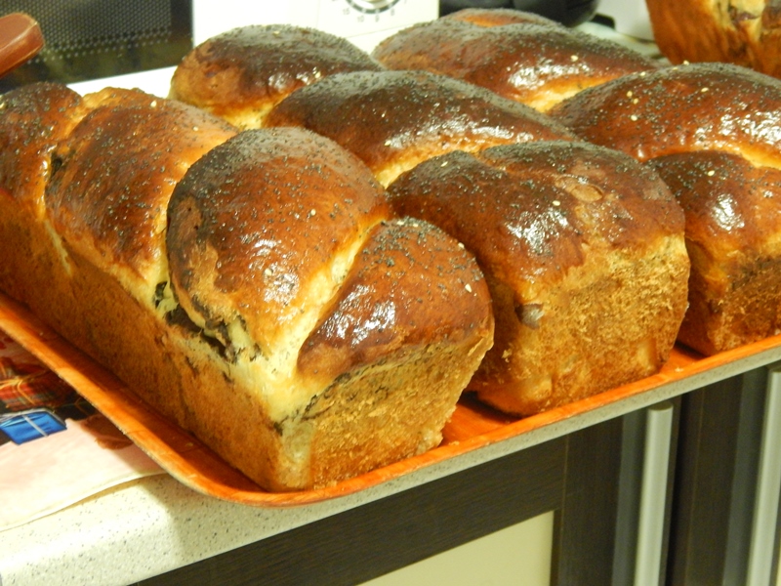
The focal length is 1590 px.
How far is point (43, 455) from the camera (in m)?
0.643
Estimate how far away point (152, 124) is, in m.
0.709
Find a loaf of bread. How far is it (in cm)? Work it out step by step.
Position in the image: (409, 118)
Edges: (274, 109), (573, 136)
Apparent size = √((573 − 274)² + (136 − 109)²) = 300 px
Actual size ≈ 14.0 cm
Depth = focal length × actual size ÷ apparent size = 1590 × 14.0 ÷ 300 = 74.2 cm
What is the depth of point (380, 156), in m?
0.728
